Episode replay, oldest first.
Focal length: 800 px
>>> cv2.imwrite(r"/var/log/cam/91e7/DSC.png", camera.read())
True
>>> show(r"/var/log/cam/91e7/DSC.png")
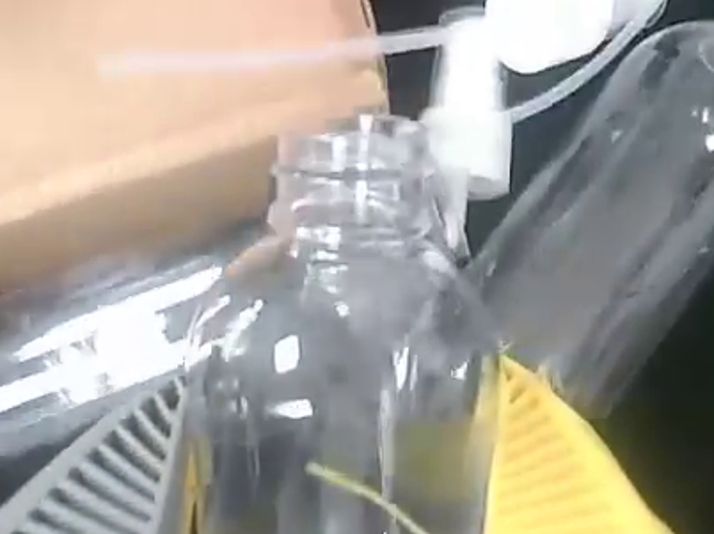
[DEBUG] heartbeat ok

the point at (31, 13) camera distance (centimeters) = 28.4
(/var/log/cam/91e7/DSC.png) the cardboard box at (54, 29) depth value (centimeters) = 27.9
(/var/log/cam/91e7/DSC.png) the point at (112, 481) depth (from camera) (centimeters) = 10.2
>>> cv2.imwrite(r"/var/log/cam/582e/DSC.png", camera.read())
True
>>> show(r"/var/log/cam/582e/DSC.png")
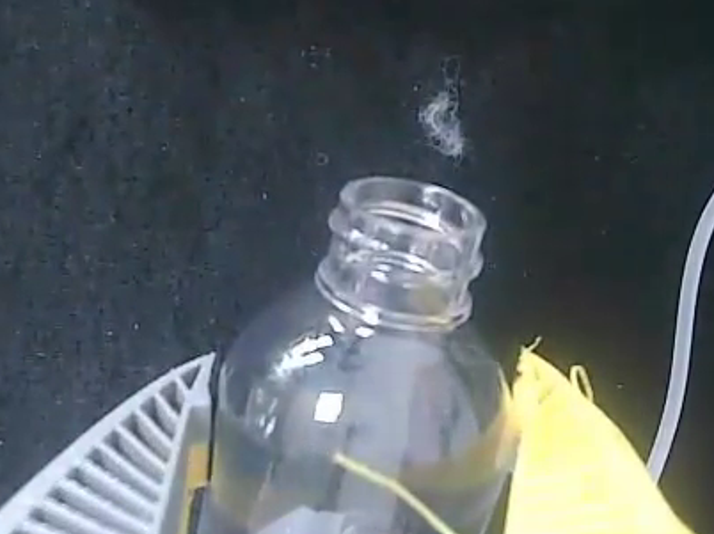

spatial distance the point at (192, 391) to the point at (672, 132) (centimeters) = 12.0
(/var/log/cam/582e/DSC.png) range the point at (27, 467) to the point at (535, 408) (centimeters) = 12.3
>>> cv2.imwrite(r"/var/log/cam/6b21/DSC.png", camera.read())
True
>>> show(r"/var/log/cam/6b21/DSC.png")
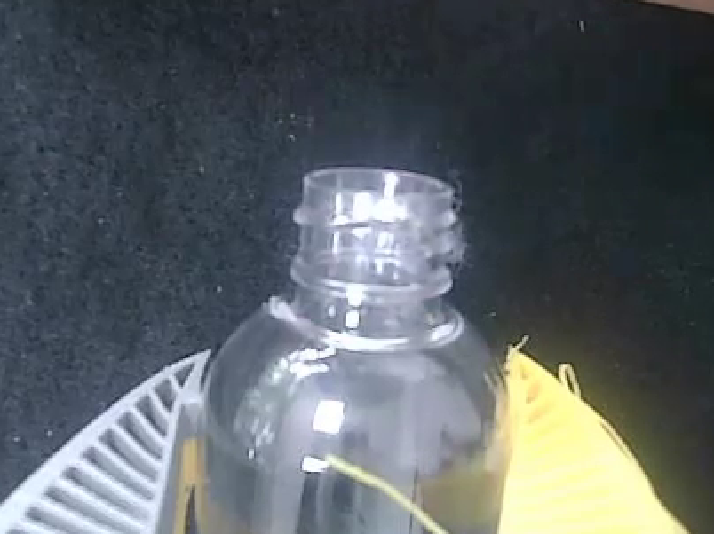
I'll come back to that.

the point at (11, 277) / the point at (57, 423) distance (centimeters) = 2.9
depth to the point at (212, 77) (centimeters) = 15.3
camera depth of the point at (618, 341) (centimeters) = 15.1
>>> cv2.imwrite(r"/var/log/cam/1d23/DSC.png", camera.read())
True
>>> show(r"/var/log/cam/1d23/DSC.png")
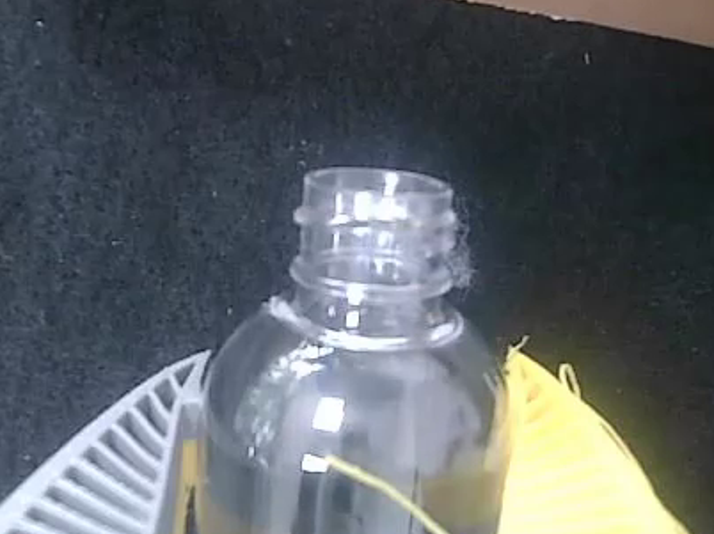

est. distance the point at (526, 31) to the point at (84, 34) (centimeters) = 8.6
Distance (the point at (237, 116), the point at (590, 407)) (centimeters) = 8.8
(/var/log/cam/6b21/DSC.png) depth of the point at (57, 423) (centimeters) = 15.1
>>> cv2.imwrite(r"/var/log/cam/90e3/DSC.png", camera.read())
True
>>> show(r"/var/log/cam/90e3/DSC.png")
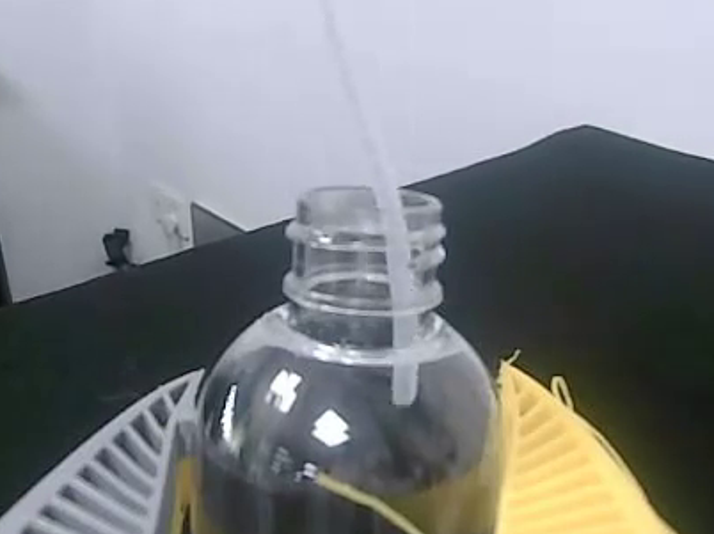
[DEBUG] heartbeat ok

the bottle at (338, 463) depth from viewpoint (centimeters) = 10.8
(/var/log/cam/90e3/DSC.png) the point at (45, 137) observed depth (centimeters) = 155.3
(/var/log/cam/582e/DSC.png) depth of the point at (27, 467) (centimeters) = 18.4
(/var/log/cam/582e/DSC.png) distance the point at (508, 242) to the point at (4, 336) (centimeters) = 11.8
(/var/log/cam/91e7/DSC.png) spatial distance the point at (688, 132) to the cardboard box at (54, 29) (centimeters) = 20.8
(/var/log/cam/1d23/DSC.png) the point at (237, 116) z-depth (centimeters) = 15.6
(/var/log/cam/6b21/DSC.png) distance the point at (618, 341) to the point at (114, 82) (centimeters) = 10.7
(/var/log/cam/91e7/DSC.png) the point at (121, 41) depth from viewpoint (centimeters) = 27.1
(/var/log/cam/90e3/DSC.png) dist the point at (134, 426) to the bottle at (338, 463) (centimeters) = 3.1
